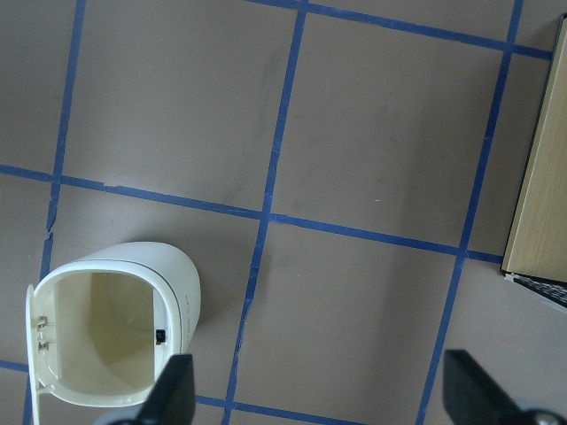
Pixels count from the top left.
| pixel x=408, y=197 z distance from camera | 474 millimeters |
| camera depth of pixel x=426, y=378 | 500 millimeters |
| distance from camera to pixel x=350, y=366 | 498 millimeters |
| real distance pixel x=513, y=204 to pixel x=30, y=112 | 562 millimeters |
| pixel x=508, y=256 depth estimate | 470 millimeters |
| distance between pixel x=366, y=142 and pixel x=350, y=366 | 269 millimeters |
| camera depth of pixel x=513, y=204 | 475 millimeters |
